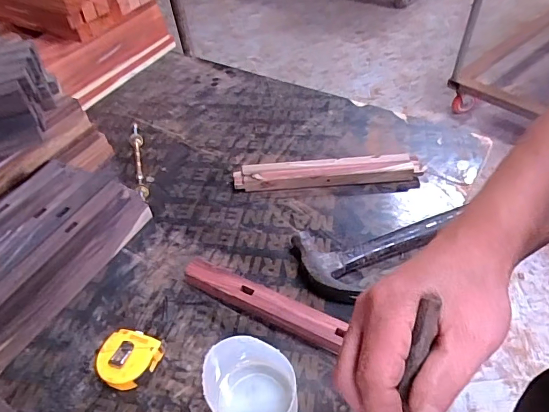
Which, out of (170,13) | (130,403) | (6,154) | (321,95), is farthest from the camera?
(170,13)

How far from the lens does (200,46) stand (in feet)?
7.703

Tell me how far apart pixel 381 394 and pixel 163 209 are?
21.57 inches

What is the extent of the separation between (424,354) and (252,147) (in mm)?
616

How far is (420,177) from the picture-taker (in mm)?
711

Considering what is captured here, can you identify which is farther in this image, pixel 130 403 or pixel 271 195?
pixel 271 195

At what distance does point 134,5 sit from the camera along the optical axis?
87.0cm

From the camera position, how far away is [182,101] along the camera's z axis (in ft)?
2.965

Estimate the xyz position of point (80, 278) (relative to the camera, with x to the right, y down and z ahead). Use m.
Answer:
(-0.278, 0.104, 0.602)

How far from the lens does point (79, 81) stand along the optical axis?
864 mm

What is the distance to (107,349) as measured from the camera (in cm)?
51.7

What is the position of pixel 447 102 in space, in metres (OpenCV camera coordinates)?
(0.819, -0.487, 2.014)

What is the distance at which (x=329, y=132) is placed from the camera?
812 millimetres

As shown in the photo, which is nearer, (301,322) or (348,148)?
(301,322)

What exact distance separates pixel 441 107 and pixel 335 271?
66.52 inches

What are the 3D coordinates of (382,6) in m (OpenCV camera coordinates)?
(0.660, -1.216, 2.599)

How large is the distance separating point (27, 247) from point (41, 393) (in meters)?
0.184

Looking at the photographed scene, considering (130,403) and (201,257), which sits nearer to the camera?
(130,403)

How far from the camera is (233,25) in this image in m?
2.537

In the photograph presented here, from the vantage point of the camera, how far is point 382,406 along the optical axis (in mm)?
219

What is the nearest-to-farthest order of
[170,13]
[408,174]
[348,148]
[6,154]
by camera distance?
[6,154], [408,174], [348,148], [170,13]

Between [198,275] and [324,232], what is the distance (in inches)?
8.05

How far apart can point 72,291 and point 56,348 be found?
8.0cm
